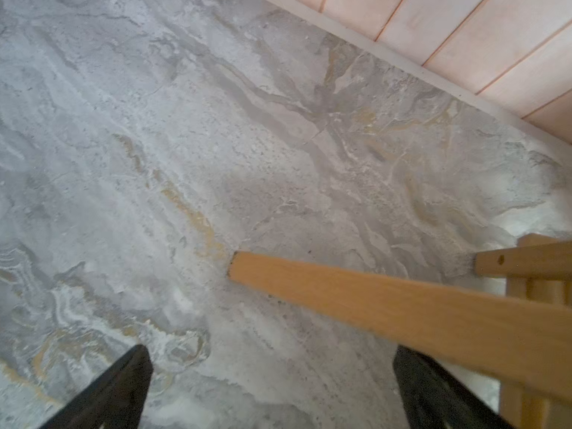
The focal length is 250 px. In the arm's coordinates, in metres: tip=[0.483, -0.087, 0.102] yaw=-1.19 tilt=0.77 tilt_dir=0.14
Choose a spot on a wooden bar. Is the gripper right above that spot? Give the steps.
Wooden bar: pixel (567, 257)
Going straight down, the gripper lands at: (246, 322)
Gap right in the picture ≈ 0.179 m
Gap up in the picture ≈ 0.037 m
Picture right, in the arm's axes = (cos(yaw), sin(yaw)) = (cos(-1.19), sin(-1.19)) = (0.372, -0.928)
Picture up, in the arm's axes = (-sin(yaw), cos(yaw)) = (0.928, 0.372)
Move = gap right * picture right + gap up * picture up = 0.179 * (0.372, -0.928) + 0.037 * (0.928, 0.372) = (0.101, -0.152) m
Goal = tip + move = (0.483, -0.087) + (0.101, -0.152) = (0.584, -0.239) m
Distance to move = sqrt(0.101^2 + (-0.152)^2) = 0.182 m
Lined up (within 0.02 m)? 0.182 >= 0.02, so no
